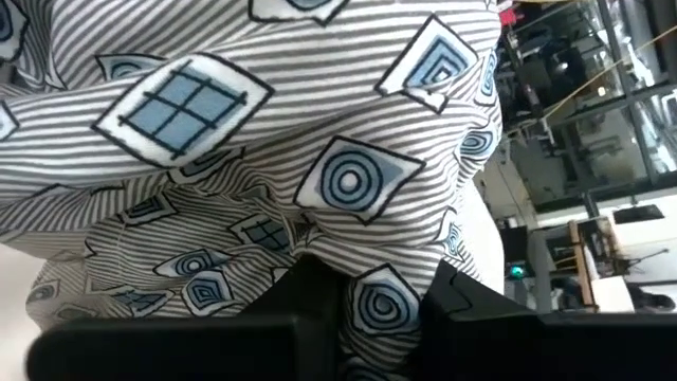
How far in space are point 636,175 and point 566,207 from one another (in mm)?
759

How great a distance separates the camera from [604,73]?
11.737ft

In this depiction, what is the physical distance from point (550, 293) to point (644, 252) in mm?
1047

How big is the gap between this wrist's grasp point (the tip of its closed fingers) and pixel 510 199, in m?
4.468

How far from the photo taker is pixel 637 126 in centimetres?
364.4

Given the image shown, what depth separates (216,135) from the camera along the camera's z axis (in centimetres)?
7.0

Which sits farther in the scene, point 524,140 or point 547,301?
point 524,140

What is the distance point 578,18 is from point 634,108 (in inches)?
44.01

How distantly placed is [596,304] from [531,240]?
2.330 ft

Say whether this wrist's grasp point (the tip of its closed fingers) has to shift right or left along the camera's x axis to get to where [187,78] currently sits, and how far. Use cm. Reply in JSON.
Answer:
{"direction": "left", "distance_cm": 3.9}

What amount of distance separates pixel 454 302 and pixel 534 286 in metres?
3.345

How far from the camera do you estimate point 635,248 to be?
3042mm

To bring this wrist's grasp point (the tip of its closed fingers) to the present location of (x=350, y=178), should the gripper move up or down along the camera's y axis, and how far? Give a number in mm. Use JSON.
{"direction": "up", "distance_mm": 21}

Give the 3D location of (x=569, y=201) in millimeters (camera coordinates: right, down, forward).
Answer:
(2794, 128, 4107)

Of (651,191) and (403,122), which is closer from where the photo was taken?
(403,122)

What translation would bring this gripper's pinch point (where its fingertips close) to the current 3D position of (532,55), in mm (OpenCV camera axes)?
(2143, -1505, 3653)

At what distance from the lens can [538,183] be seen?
4239 mm

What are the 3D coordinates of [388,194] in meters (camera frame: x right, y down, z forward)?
(0.011, 0.001, 0.075)

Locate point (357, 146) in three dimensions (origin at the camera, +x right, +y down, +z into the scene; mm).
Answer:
(4, -9, 73)

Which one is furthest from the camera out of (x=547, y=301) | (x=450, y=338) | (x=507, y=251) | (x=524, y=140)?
(x=524, y=140)

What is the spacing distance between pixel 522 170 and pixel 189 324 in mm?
4861

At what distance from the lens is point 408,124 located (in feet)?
0.236

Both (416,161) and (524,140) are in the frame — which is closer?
(416,161)

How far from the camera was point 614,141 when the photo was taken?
12.356ft

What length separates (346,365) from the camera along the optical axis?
8.2 centimetres

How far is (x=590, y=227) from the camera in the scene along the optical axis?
3119 mm

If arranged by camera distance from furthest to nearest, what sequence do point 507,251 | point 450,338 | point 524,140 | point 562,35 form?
1. point 524,140
2. point 562,35
3. point 507,251
4. point 450,338
